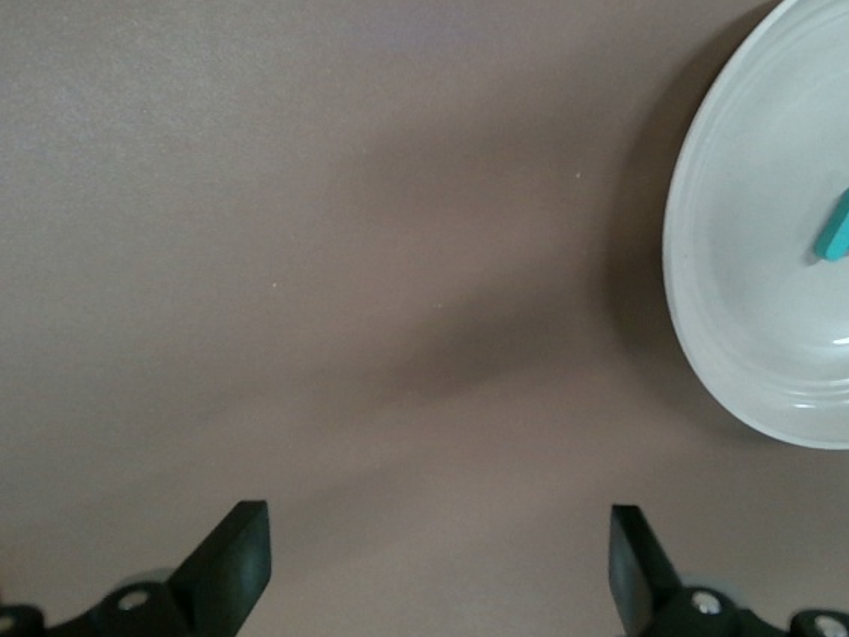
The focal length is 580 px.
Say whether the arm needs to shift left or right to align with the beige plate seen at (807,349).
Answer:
Right
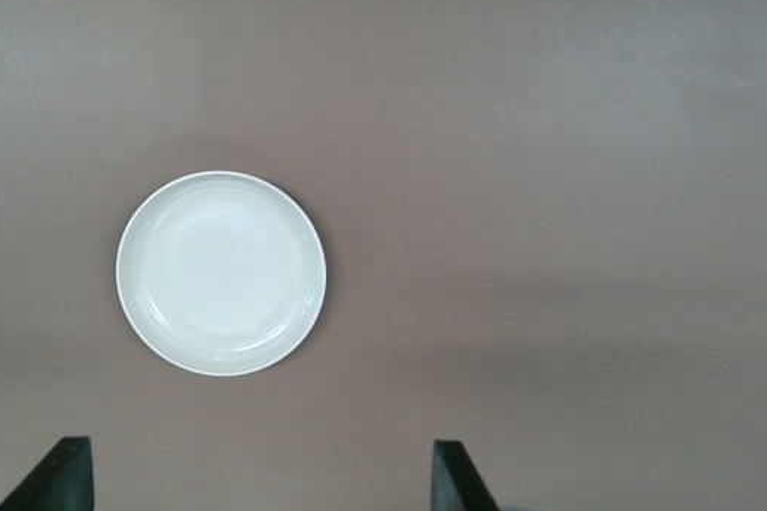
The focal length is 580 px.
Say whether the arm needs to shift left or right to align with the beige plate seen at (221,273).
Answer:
Left
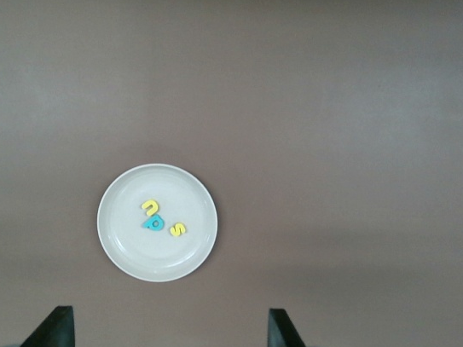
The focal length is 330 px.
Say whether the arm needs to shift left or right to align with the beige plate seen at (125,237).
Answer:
Left
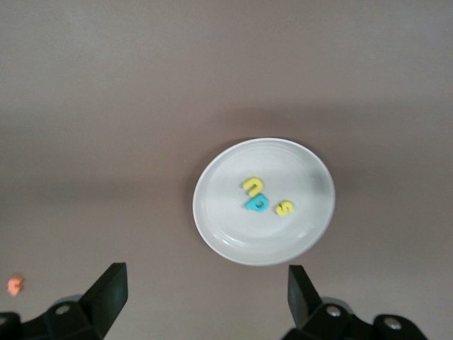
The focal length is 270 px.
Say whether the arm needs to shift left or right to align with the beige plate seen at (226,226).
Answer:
Right
